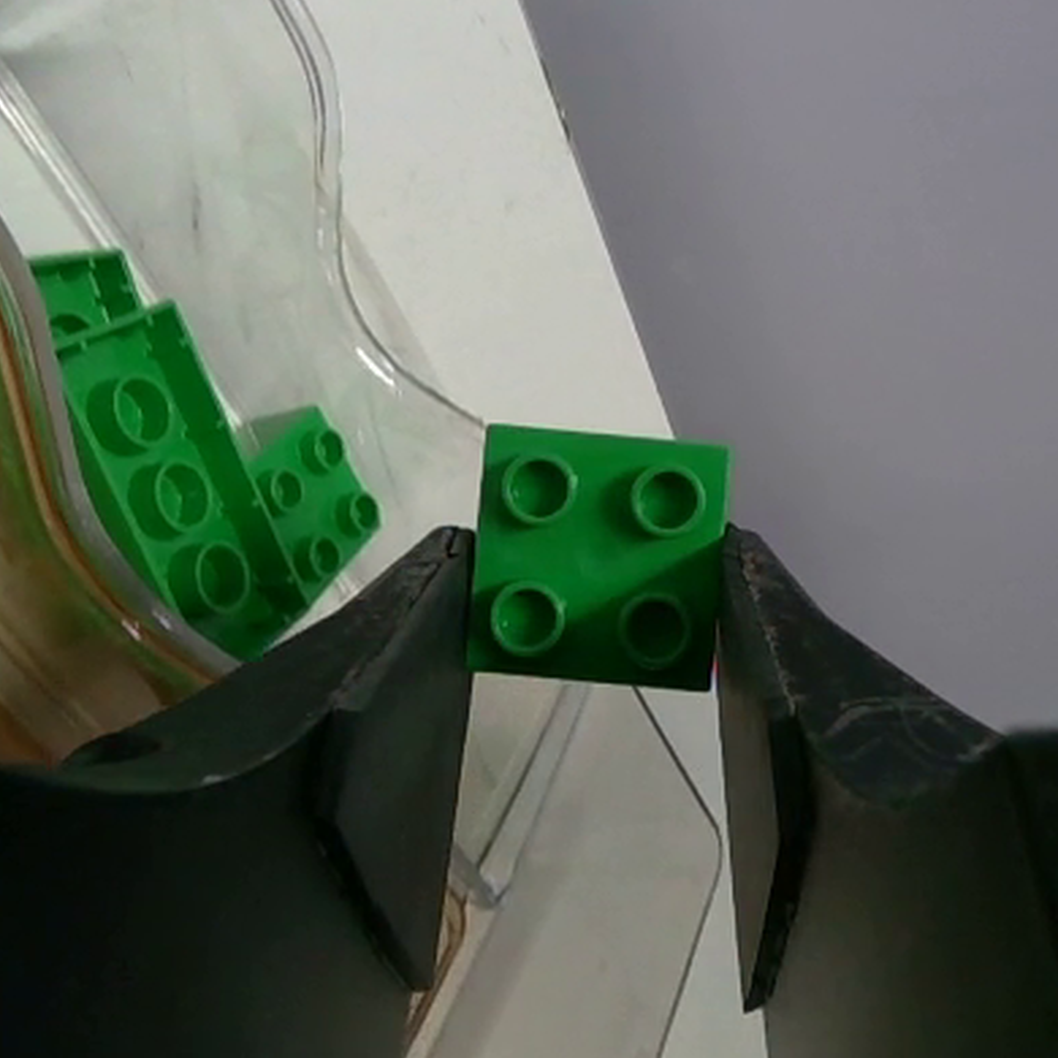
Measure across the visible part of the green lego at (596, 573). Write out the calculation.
True span ≈ 3.1 cm
Endpoints: (587, 679), (609, 436)
Apparent span = sqrt((609 - 587)^2 + (679 - 436)^2) = 244 px
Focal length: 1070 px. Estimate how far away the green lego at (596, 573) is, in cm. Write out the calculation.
Distance = focal length * true span / apparent span = 1070 * 3.1 / 244 = 13.6 cm
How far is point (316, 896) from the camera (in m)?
0.07
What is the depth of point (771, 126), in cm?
40.2
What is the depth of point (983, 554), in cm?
44.2
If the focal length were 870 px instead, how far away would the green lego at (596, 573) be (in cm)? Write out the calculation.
Distance = focal length * true span / apparent span = 870 * 3.1 / 244 = 11.1 cm
